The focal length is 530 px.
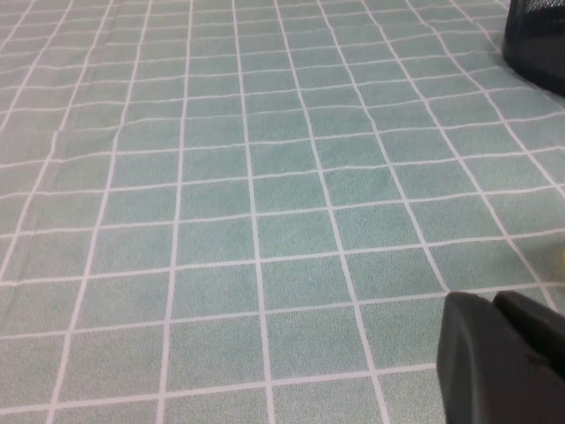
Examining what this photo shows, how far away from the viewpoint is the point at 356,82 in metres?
0.437

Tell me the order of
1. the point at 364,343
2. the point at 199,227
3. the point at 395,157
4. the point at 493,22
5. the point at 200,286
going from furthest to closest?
the point at 493,22, the point at 395,157, the point at 199,227, the point at 200,286, the point at 364,343

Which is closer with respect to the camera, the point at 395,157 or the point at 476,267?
the point at 476,267

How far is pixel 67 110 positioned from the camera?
0.424 metres

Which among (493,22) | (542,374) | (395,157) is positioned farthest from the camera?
(493,22)

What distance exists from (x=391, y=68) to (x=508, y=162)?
15.1 cm

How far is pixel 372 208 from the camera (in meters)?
0.316

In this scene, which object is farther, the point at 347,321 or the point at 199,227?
the point at 199,227

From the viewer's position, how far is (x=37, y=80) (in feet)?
1.528

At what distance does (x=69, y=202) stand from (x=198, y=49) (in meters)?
0.231

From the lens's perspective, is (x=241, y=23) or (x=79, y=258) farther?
(x=241, y=23)

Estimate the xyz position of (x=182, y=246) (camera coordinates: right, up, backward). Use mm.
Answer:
(-54, -15, -300)

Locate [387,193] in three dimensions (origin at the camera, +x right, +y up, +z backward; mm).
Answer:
(67, 15, -325)

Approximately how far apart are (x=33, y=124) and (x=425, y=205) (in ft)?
0.973

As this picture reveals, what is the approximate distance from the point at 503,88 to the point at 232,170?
22.6 centimetres

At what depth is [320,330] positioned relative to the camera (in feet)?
0.823

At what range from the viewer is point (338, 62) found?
1.532 ft

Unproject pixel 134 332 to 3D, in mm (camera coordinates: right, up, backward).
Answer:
(-69, -54, -256)

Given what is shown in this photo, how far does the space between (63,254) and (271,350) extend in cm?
13.5

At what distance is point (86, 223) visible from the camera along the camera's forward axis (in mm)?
318

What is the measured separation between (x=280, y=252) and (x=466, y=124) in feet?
0.594

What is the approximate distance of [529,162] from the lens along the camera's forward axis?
344 millimetres

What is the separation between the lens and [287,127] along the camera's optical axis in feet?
1.277
